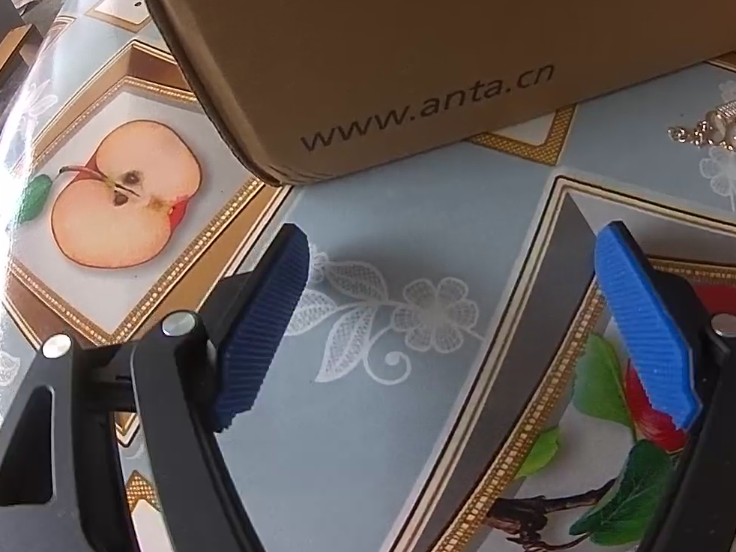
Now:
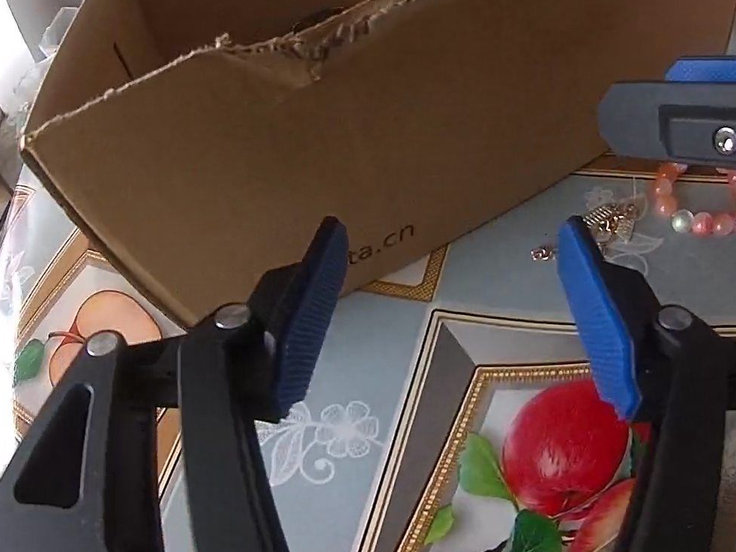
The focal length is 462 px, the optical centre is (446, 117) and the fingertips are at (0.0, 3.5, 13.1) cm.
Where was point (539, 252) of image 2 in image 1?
[677, 132]
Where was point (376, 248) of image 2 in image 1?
[507, 86]
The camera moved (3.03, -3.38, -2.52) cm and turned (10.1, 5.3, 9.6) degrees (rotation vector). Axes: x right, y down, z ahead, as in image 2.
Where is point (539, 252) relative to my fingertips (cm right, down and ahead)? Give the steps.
Match in image 1: (677, 132)
Lens distortion: too large to triangulate
Depth by eye: about 17.3 cm
Right of the camera: about 3.6 cm
Down from the camera: about 5.3 cm
From the fingertips = (right, down, depth) - fingertips = (3.6, 5.3, 17.3) - (0.0, 3.5, 13.1) = (3.6, 1.8, 4.2) cm
Would the fingertips close on that exact spot? no
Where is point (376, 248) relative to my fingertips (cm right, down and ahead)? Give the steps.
Match in image 1: (507, 86)
Lens distortion: small
Corrected for the turn = (507, 86) rotated by (-10.1, -5.3, -9.6) degrees = (465, 161)
Parallax in x = 465 - 376 = 89 px
Pixels from centre = 465 - 446 = 19 px
Depth = (focal length * move right - pixels from centre * move ahead) / parallax = (462 * 3.03 - 19 * (-2.52)) / 89 = (1399.86 - (-47.88)) / 89 = 1447.74 / 89 = 16.3 cm
Right of the camera: about -2.6 cm
Down from the camera: about 4.8 cm
From the fingertips = (right, down, depth) - fingertips = (-2.6, 4.8, 16.3) - (0.0, 3.5, 13.1) = (-2.6, 1.3, 3.2) cm
Would the fingertips close on that exact spot? no
